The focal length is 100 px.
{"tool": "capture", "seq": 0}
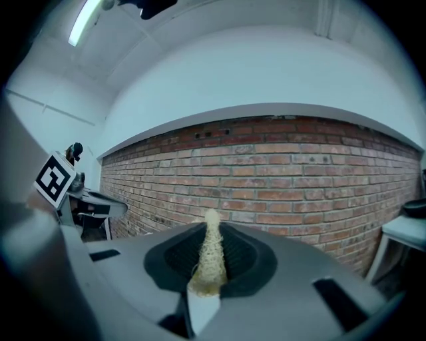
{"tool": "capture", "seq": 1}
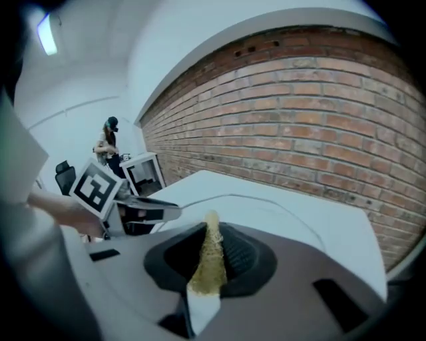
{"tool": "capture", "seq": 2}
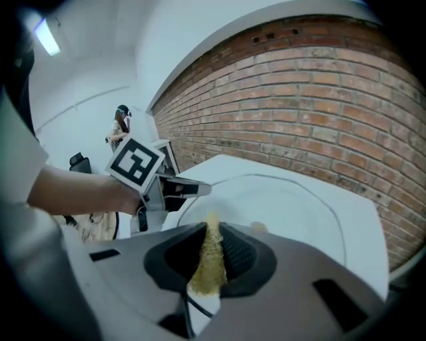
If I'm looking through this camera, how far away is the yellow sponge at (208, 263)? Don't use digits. eight centimetres
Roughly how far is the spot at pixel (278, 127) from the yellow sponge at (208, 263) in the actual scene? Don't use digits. fifty-five centimetres
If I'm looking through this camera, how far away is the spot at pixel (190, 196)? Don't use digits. eighteen centimetres
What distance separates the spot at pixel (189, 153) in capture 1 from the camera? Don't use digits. eighty-five centimetres
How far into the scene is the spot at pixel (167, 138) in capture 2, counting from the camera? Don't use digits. one hundred sixty centimetres
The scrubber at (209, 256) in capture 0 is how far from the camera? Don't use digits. nine centimetres
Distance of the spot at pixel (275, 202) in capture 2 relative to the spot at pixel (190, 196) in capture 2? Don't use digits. twenty-three centimetres
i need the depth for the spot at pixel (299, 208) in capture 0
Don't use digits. thirty-eight centimetres
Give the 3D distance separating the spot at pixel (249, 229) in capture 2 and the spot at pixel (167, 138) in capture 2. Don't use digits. one hundred eighty-four centimetres
